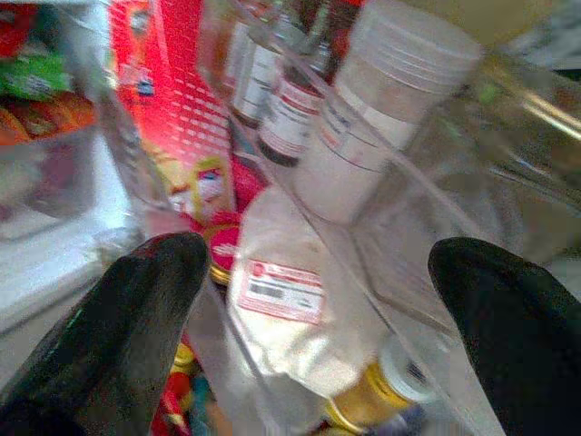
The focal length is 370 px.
Question: Which is further into the scene, point (54,68) or point (566,292)? Answer in a sentence.
Answer: It would be point (54,68).

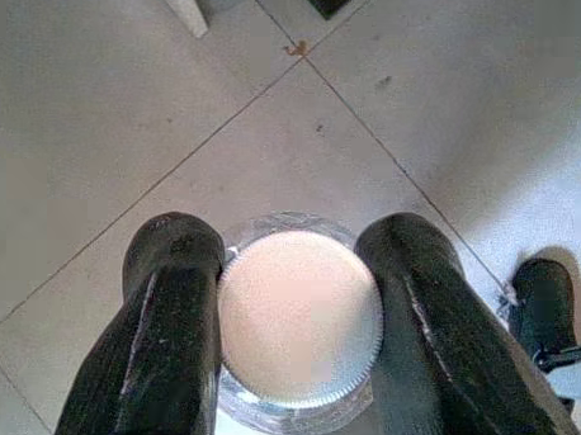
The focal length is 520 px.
Question: Which is further into the scene, the jar at (296,322) or point (254,85)? Answer in a sentence.
Answer: It would be point (254,85).

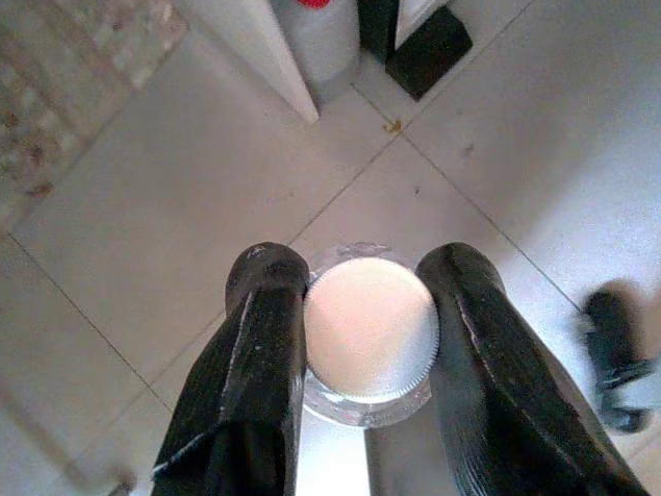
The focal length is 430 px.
Question: Which is further into the scene, point (366,328) or point (342,143)? Answer in a sentence.
Answer: It would be point (342,143).

